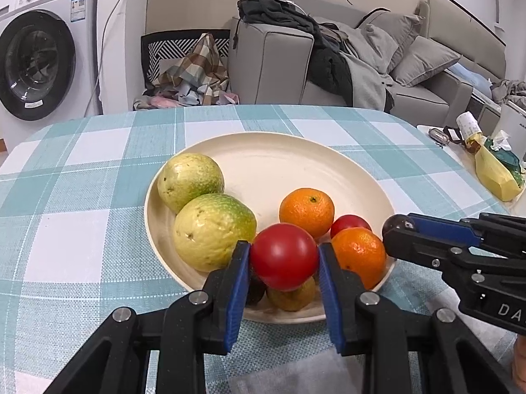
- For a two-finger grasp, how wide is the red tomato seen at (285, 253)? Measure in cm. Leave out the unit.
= 2.9
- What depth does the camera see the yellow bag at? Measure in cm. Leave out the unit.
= 46.3
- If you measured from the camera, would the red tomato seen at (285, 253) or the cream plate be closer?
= red tomato
